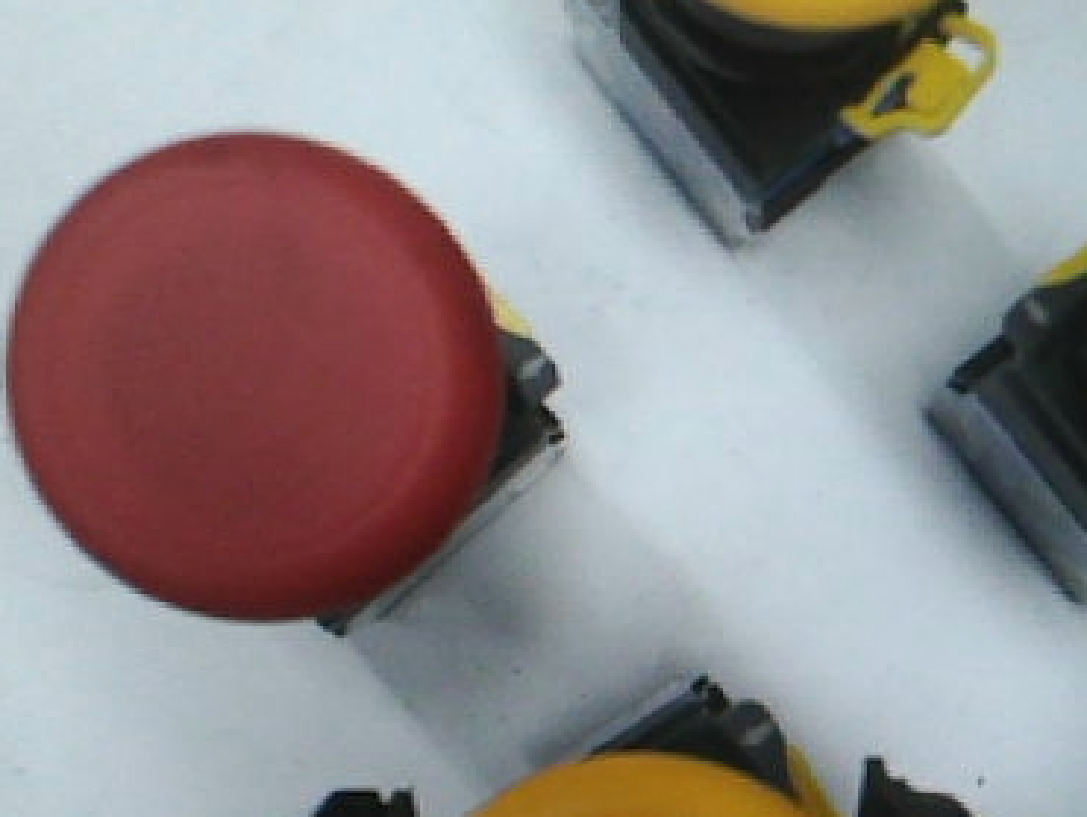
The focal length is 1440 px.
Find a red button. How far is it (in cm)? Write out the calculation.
Pixel: (259, 374)
Endpoints: (10, 377), (500, 377)
Apparent span = 500 − 10 = 490 px
Actual span ≈ 3.7 cm
Depth = focal length × actual span ÷ apparent span = 1440 × 3.7 ÷ 490 = 10.9 cm
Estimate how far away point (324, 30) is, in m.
0.186
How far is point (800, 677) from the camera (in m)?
0.186
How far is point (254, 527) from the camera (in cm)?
11.0
